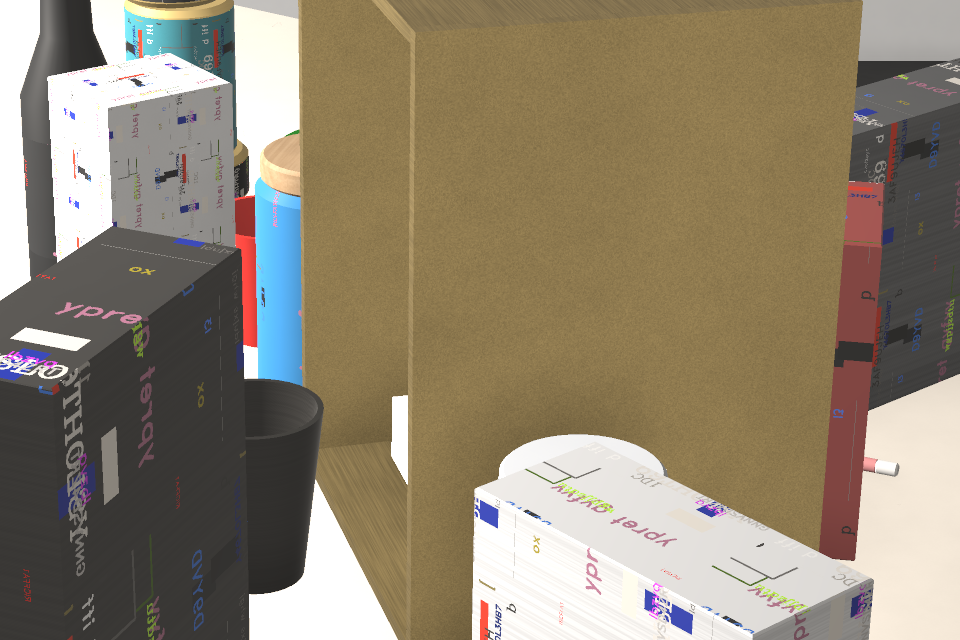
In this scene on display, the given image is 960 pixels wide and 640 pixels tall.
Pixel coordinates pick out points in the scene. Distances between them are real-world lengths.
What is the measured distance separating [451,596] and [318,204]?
251 mm

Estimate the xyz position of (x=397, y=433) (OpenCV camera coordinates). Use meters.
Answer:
(-0.045, 0.062, 1.389)

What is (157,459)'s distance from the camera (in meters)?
1.076

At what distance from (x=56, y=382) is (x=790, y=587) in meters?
0.299

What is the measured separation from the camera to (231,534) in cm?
115.8

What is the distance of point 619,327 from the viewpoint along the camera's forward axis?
3.883ft

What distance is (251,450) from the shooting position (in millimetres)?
1240

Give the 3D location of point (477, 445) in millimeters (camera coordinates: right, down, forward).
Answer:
(-1, 58, 1187)

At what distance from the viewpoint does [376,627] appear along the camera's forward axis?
125.6 centimetres

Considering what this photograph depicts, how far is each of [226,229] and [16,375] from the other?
44.8 cm

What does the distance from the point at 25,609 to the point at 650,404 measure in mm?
325

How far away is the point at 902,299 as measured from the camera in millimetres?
1479

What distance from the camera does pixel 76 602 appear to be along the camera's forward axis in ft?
3.379

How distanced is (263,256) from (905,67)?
124.99 inches

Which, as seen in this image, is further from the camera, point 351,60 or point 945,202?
point 945,202

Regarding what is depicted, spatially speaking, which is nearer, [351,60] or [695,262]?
[695,262]

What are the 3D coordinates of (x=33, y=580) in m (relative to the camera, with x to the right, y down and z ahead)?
(-0.178, 0.104, 1.022)

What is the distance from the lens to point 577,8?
3.729 feet

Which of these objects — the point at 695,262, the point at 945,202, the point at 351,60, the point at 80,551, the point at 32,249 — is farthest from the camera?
the point at 32,249

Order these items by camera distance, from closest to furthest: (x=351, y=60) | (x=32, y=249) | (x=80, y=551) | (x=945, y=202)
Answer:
(x=80, y=551), (x=351, y=60), (x=945, y=202), (x=32, y=249)

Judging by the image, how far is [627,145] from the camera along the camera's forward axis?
1148 mm

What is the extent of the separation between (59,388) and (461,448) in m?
0.252
